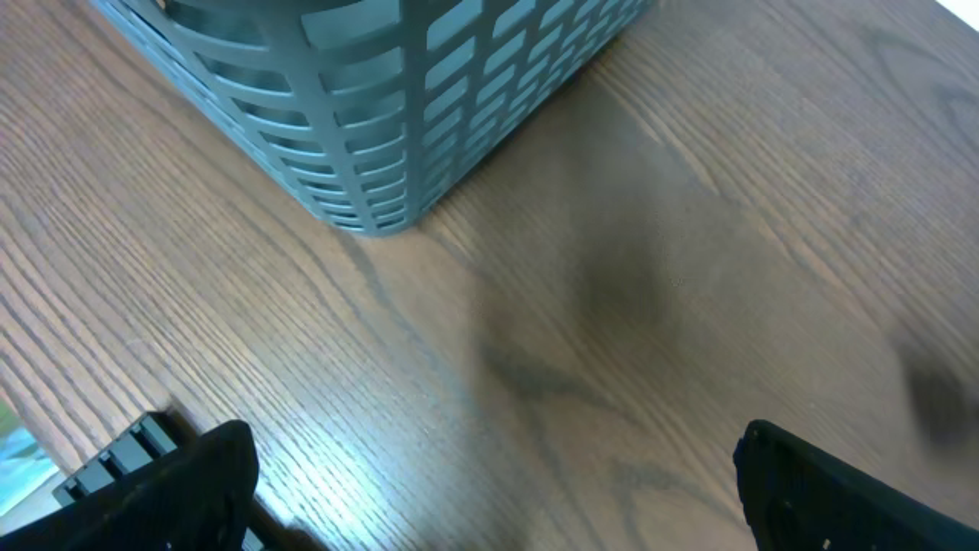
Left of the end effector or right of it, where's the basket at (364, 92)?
left
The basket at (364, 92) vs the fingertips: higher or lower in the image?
higher
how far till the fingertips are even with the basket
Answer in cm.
about 9.7 cm
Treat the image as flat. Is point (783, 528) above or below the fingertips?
below
